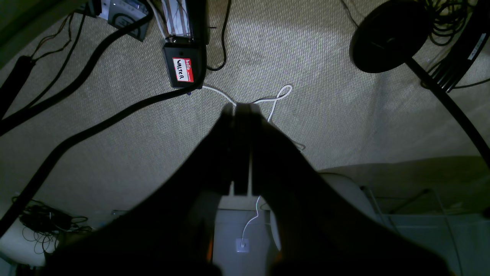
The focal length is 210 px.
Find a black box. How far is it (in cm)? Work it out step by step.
Location: (182, 69)
Edges: (181, 44), (183, 87)
Size in pixels = √((183 − 181)² + (87 − 44)²) = 43 px
Physical size ≈ 13.5 cm
Depth = focal length × physical size ÷ size in pixels = 210 × 13.5 ÷ 43 = 65.9 cm
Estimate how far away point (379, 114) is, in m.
0.953
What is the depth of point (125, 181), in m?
1.274
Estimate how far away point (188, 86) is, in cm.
69.6
